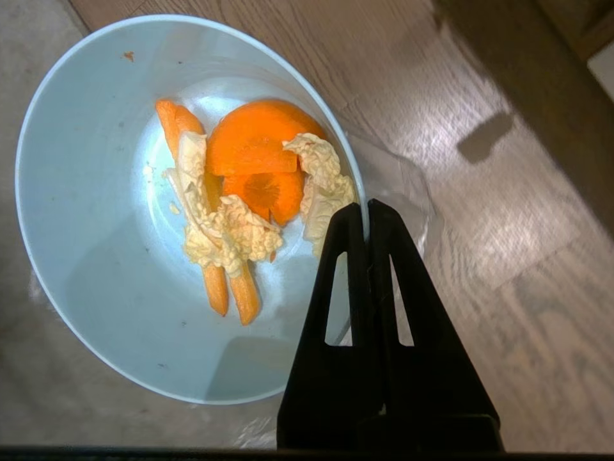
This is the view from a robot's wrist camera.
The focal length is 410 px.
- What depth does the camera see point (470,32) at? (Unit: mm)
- 521 mm
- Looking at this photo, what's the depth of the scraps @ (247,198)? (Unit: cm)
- 14.7 cm
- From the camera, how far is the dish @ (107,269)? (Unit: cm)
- 15.9 cm
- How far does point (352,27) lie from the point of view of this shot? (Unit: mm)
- 557 mm
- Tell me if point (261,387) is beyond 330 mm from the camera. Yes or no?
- No
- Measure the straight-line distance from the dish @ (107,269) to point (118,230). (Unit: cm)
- 1.6 cm
